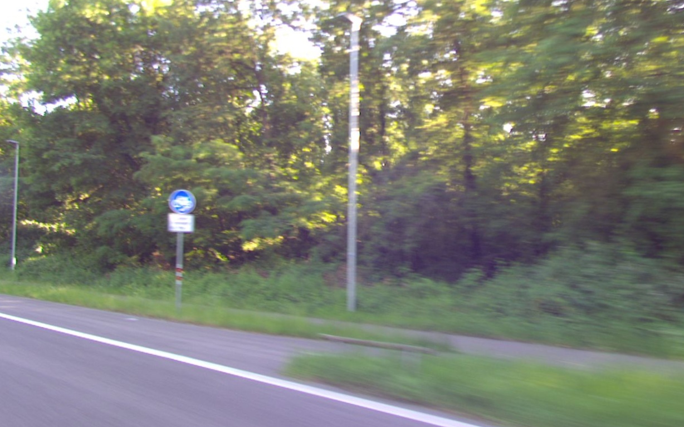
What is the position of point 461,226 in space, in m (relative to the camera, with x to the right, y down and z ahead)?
(4.06, 0.43, 18.51)

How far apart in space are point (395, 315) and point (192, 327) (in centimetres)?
513

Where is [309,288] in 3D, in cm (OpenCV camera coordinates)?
(-104, 239, 1815)

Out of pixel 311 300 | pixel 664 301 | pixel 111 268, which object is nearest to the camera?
pixel 664 301

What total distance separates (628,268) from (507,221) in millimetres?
6551

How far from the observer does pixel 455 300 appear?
47.0 feet

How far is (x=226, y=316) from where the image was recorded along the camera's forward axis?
1269cm

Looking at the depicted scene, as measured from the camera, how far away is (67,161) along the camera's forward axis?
89.3 feet

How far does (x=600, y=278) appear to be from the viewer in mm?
12096

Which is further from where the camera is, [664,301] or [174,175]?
[174,175]

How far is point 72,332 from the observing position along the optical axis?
37.7ft

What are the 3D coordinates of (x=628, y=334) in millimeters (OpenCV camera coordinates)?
(5510, 2254, 10305)

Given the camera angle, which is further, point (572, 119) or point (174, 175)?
point (174, 175)

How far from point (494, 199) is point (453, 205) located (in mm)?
2197

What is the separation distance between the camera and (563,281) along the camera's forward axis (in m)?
12.6

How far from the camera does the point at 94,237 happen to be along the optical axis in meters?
30.3

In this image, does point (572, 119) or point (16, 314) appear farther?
point (16, 314)

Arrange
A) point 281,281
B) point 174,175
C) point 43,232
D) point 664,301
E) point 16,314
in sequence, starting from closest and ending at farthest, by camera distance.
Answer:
point 664,301, point 16,314, point 281,281, point 174,175, point 43,232

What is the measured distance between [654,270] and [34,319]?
14229 millimetres

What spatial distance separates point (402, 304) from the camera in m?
15.2

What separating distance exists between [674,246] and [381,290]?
8.05m

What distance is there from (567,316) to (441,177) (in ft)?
22.7

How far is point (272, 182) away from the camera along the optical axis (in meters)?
26.6
